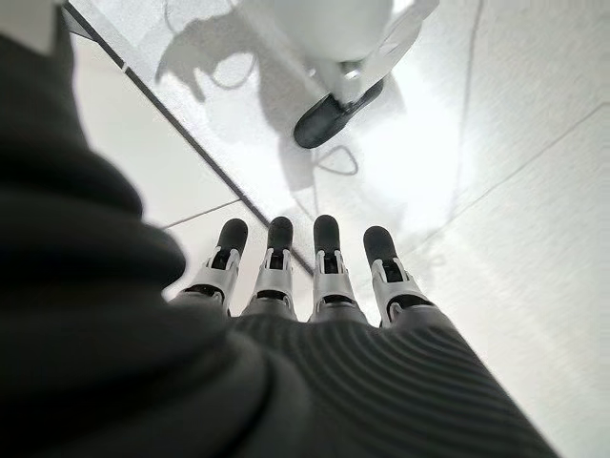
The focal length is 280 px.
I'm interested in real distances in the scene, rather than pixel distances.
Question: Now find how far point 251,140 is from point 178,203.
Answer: 26.7 cm

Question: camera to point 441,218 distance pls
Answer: 54.9 cm

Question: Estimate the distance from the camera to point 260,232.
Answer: 52.0 cm

